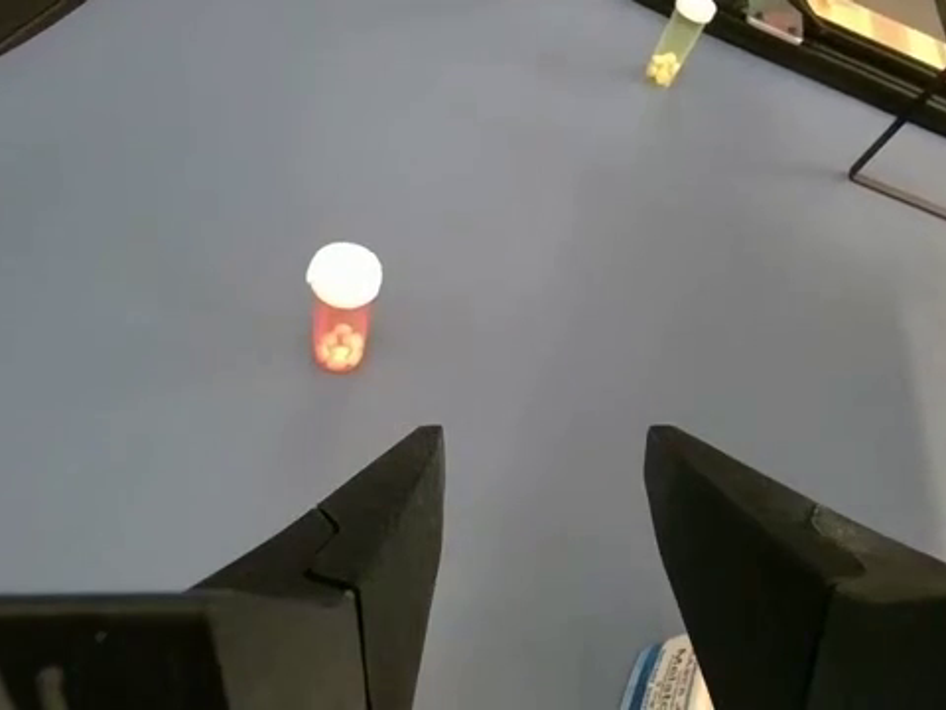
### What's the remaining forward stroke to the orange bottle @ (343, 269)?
~14.4 centimetres

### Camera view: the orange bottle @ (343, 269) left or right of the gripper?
left

